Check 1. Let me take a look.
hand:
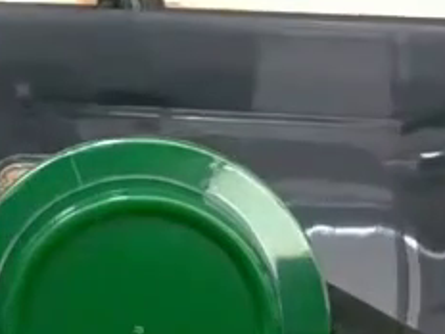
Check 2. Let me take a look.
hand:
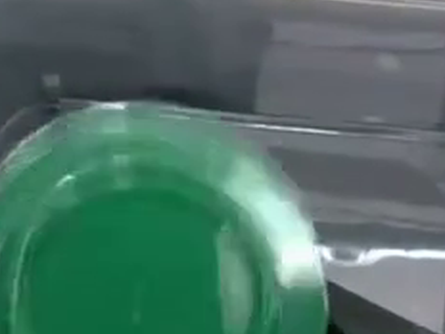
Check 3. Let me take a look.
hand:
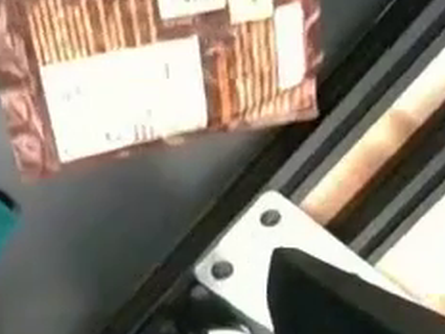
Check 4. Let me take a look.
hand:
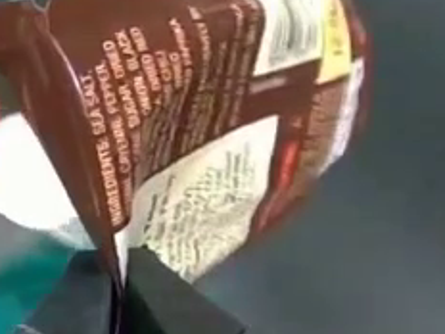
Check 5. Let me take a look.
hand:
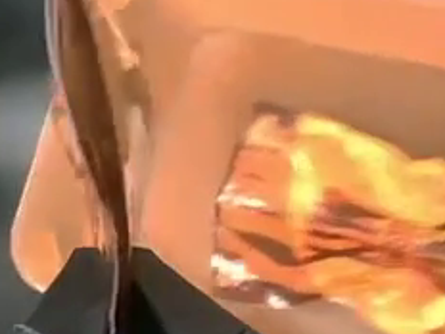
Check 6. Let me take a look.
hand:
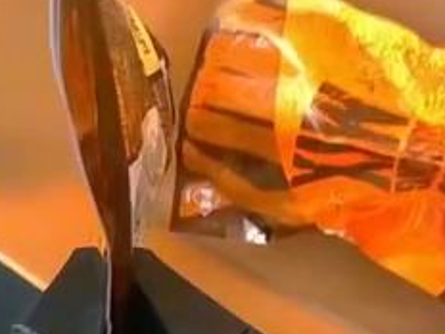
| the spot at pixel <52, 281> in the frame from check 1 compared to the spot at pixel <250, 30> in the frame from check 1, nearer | the spot at pixel <52, 281> in the frame from check 1 |
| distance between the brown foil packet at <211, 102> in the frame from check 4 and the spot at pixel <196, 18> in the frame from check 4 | 1.5 cm |
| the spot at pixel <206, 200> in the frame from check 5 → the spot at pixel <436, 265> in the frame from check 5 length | 7.7 cm |
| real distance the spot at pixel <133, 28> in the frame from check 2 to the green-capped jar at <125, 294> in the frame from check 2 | 5.2 cm |
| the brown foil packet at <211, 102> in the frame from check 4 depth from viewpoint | 11.3 cm |
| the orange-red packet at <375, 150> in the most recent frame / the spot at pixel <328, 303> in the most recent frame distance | 5.1 cm |
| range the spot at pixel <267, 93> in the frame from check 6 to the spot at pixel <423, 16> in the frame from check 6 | 4.3 cm |
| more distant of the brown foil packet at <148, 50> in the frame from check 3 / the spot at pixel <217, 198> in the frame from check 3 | the spot at pixel <217, 198> in the frame from check 3 |
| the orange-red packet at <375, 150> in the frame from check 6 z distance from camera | 15.0 cm |
